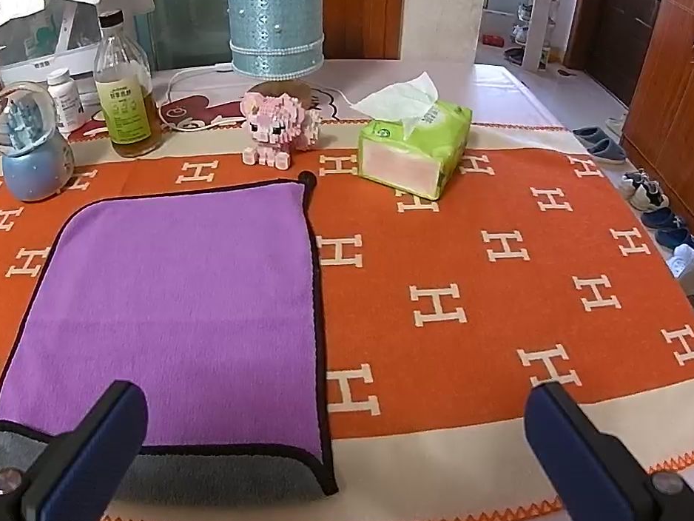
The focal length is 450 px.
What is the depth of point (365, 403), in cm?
32.7
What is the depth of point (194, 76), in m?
0.754
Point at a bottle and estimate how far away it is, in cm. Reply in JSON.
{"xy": [121, 75], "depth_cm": 47.8}
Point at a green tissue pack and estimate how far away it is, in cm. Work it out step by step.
Location: (413, 162)
Edge pixels: (364, 127), (459, 157)
Size in pixels = sqrt((459 - 364)^2 + (157 - 127)^2) = 100 px
Physical size ≈ 11.0 cm
Distance from the camera = focal length * physical size / size in pixels = 450 * 11.0 / 100 = 49.5 cm
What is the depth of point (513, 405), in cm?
32.2
